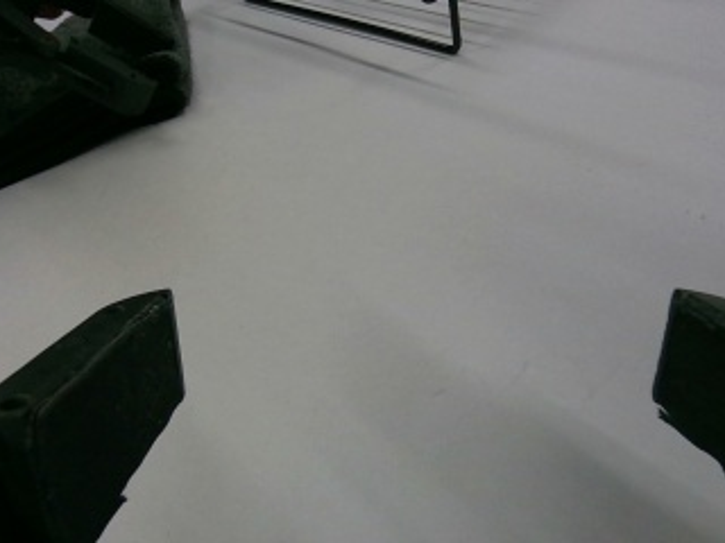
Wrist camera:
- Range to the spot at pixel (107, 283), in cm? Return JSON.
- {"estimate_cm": 20.4}
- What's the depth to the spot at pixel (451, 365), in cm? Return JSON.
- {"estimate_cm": 14.7}
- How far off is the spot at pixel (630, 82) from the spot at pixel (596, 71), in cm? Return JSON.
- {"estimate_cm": 1.6}
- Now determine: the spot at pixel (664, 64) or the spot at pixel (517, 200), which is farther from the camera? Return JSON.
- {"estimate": "spot at pixel (664, 64)"}
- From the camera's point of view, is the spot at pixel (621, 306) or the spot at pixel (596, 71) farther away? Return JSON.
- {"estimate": "spot at pixel (596, 71)"}
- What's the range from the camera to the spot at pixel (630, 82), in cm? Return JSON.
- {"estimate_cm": 20.8}
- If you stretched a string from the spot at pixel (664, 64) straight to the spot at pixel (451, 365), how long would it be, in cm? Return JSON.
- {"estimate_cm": 17.1}
